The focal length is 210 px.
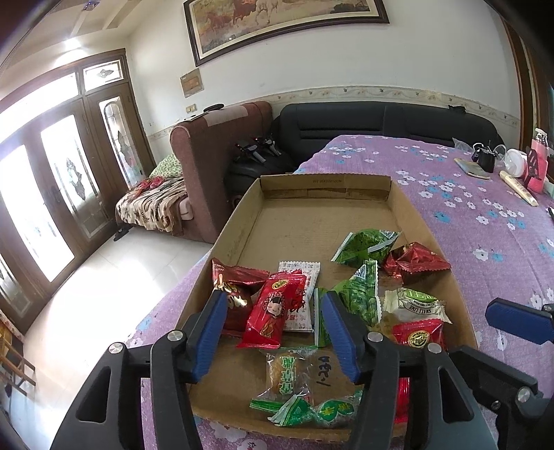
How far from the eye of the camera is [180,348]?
6.9 centimetres

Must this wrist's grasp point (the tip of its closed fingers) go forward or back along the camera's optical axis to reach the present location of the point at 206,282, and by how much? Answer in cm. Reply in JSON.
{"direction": "forward", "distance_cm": 3.6}

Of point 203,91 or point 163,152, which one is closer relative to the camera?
point 203,91

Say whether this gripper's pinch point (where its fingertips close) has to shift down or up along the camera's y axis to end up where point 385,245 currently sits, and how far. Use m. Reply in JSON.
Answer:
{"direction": "up", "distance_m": 0.029}

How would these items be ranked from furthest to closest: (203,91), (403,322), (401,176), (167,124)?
(167,124) → (203,91) → (401,176) → (403,322)

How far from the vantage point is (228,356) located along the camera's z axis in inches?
5.55

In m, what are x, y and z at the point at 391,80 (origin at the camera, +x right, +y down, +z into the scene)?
(0.899, -1.209, 1.094)

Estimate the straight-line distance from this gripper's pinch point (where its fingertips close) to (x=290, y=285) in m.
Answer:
0.023

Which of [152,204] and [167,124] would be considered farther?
[167,124]

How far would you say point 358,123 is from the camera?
4.098 feet

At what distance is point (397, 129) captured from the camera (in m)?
1.129

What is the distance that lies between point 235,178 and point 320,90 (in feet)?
3.438

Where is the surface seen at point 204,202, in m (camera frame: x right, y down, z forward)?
(-0.442, -0.230, 1.293)

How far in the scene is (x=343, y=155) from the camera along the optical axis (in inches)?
18.41

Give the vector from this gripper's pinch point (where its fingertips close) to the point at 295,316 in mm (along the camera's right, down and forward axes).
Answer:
(16, 23, 18)

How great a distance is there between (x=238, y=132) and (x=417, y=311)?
4.848 ft

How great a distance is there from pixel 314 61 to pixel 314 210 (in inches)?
68.07

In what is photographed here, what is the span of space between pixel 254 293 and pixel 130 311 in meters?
1.466

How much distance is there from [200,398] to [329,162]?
455 millimetres

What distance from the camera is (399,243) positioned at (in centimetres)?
21.2

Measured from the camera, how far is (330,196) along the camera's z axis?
12.02 inches

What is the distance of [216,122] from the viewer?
1143 millimetres

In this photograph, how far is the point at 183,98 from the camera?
1.939m

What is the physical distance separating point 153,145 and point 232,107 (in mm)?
2029

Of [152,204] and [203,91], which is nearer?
[152,204]

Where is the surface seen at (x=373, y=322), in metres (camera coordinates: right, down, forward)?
(0.060, 0.050, 0.110)

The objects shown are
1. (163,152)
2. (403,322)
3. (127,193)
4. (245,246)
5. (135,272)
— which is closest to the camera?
(403,322)
